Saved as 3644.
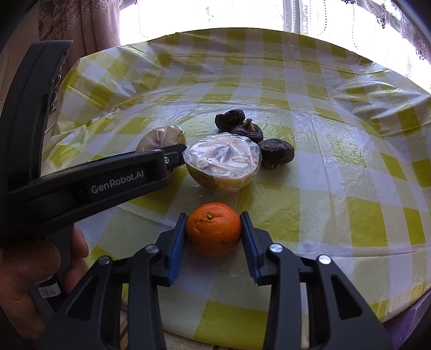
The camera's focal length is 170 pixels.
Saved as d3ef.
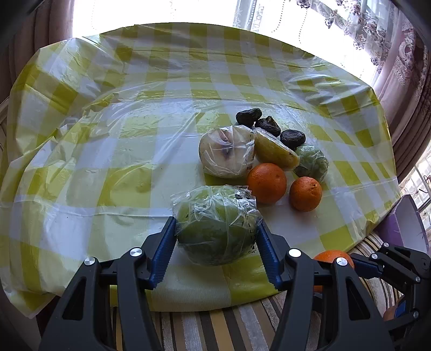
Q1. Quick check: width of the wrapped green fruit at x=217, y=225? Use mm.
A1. Around 57 mm.

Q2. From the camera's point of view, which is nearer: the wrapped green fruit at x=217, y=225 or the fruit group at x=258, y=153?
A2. The wrapped green fruit.

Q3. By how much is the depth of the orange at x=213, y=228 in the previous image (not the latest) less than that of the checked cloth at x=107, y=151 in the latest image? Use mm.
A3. 86 mm.

